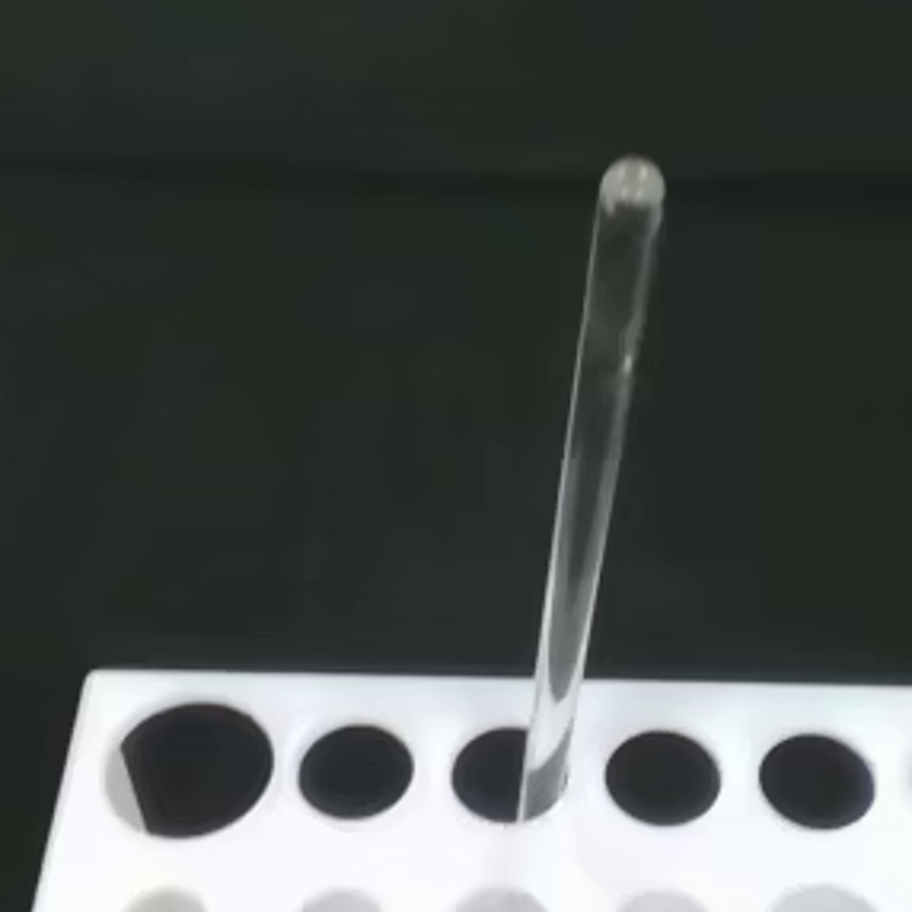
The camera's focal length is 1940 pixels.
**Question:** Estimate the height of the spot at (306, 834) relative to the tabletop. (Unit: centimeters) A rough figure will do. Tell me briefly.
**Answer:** Its height is 9 cm.

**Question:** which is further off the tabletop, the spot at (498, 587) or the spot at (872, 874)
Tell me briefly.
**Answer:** It's the spot at (872, 874).

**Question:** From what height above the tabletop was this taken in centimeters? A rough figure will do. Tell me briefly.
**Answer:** The camera is at 40 cm.

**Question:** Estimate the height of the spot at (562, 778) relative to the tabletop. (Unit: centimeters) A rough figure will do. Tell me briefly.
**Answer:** It's 9 cm up.

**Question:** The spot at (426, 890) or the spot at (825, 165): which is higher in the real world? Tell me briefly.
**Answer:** It's the spot at (426, 890).

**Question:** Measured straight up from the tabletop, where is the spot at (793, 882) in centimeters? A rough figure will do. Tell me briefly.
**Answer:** Its height is 9 cm.

